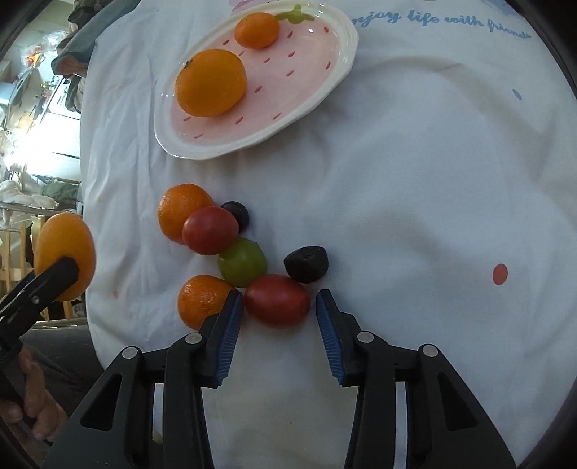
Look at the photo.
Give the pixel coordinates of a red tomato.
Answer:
(277, 300)
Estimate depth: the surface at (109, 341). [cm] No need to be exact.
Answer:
Depth: 19 centimeters.
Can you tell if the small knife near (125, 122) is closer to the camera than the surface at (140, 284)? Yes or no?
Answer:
No small knife in view, so I can't say.
